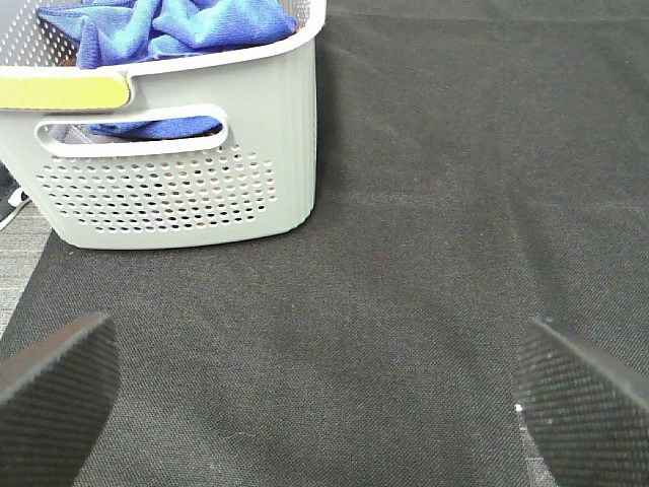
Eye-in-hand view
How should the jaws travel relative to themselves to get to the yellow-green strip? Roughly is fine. Left 15 cm / up 4 cm / forward 20 cm.
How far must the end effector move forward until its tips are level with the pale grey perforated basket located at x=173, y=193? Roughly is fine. 27 cm.
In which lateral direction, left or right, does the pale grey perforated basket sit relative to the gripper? Left.
